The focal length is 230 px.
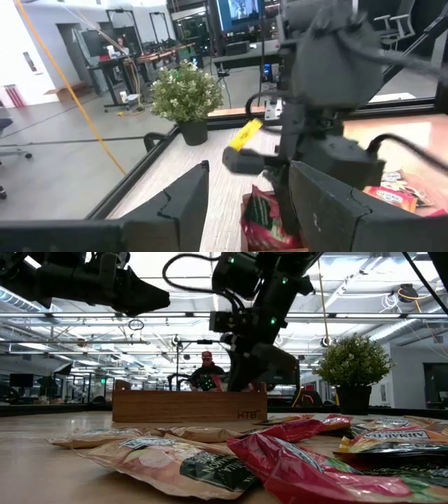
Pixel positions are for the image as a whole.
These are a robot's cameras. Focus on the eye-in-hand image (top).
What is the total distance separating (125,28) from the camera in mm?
4227

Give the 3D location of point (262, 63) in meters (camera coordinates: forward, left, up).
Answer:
(1.115, -0.179, 0.316)

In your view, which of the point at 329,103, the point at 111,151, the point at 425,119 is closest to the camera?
the point at 329,103

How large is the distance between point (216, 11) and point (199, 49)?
4.17 metres

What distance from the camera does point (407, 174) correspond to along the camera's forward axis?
38.2cm

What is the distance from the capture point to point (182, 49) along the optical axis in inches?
194.89

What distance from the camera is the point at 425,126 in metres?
0.52

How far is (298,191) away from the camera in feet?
0.30

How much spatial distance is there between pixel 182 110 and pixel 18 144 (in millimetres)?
4522

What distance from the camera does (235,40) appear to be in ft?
4.03

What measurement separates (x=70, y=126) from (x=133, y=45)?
74.36 inches

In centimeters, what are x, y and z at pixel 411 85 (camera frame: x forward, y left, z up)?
(280.2, -231.9, 53.1)

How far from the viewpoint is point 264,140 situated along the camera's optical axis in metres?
0.59

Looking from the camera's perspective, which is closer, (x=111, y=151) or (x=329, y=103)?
(x=329, y=103)

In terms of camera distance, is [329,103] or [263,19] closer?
[329,103]

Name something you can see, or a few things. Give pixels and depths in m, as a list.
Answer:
- red sachet [263, 213]: 0.267 m

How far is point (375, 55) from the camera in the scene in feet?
0.53

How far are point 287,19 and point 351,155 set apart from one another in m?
0.16
